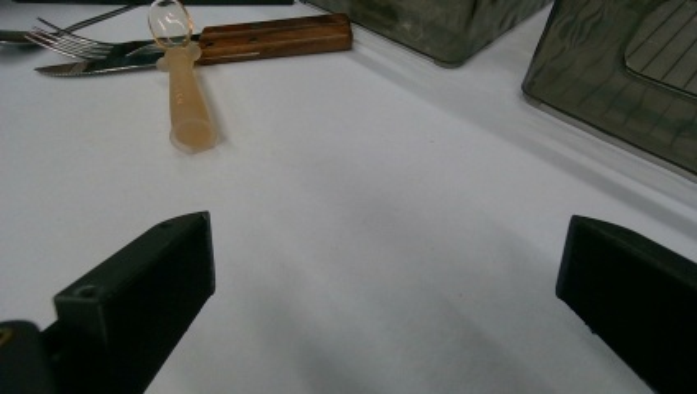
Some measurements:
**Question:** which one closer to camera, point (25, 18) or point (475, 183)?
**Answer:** point (475, 183)

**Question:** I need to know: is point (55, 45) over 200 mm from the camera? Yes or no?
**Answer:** yes

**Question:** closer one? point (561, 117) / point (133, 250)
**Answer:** point (133, 250)

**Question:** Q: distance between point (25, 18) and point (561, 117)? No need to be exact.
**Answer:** 391 mm

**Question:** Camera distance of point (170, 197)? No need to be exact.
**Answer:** 162 mm

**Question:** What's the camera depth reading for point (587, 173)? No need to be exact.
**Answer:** 155 mm

